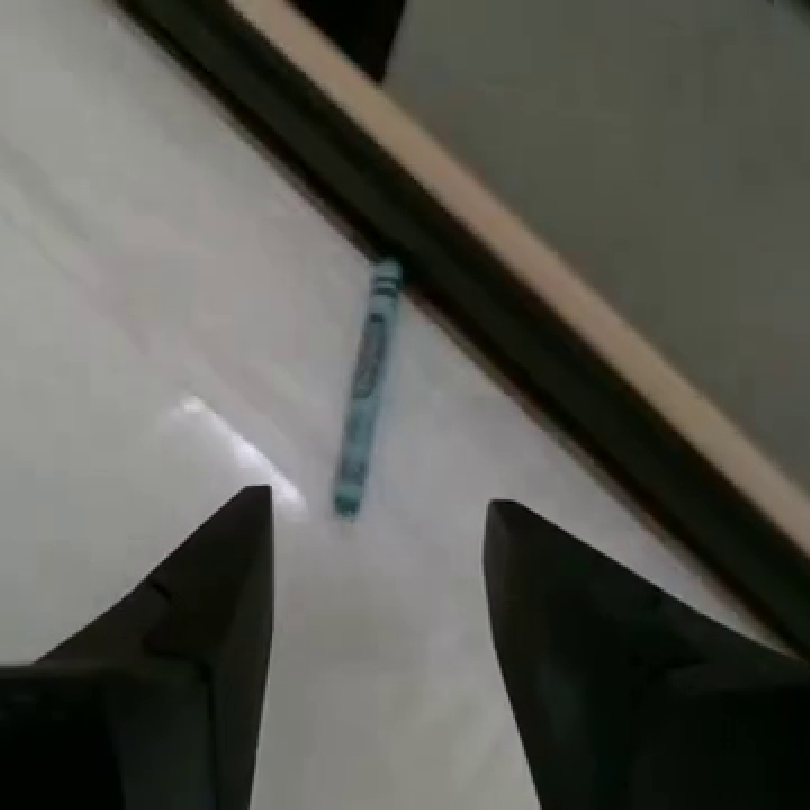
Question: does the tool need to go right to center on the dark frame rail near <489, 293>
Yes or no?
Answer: yes

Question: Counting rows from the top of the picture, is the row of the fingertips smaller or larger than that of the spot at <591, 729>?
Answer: smaller

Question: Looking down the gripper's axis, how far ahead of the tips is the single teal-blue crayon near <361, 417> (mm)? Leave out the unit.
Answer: 139

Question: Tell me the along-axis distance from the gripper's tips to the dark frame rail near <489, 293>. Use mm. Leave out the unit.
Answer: 153

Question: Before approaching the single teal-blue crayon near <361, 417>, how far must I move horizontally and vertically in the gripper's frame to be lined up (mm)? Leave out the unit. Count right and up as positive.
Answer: (4, -36)

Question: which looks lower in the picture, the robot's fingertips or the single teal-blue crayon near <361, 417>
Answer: the robot's fingertips

